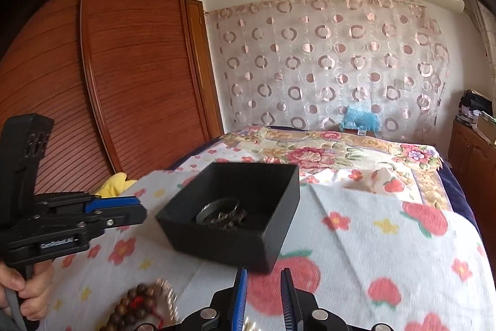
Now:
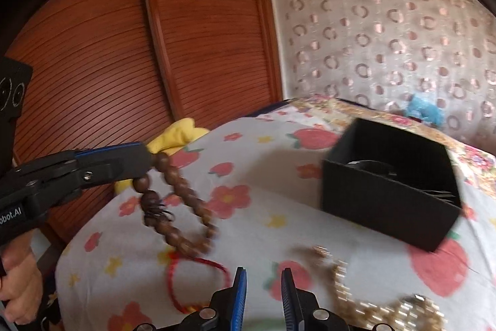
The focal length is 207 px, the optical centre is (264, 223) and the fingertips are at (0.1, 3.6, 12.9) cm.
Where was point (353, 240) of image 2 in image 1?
[193, 272]
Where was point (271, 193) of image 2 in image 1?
[149, 241]
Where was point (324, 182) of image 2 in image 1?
[164, 232]
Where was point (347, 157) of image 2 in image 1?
[207, 200]
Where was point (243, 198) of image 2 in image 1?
[130, 248]
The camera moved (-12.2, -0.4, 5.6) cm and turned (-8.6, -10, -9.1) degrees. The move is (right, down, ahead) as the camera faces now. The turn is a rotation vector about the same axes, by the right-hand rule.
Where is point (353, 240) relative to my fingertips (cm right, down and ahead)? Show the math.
Same point in image 1: (193, 272)
Lens distortion: too large to triangulate
Depth by eye ≈ 16.8 cm
Right of the camera ≈ 7.8 cm
Down from the camera ≈ 1.4 cm
From the fingertips = (right, down, depth) − fingertips = (7.8, 1.4, 16.8) − (0.1, 3.6, 12.9) = (7.7, -2.2, 3.9) cm
Between the fingers? no
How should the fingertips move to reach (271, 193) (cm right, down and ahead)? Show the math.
Same point in image 1: (149, 241)
Lens distortion: too large to triangulate
Depth by eye ≈ 22.4 cm
Right of the camera = (x − centre x) × depth ÷ focal length = (271 − 264) × 22.4 ÷ 207 = 0.8 cm
Down from the camera = (y − centre y) × depth ÷ focal length = (193 − 223) × 22.4 ÷ 207 = -3.2 cm
From the fingertips = (right, down, depth) − fingertips = (0.8, -3.2, 22.4) − (0.1, 3.6, 12.9) = (0.7, -6.8, 9.5) cm
Between the fingers? no
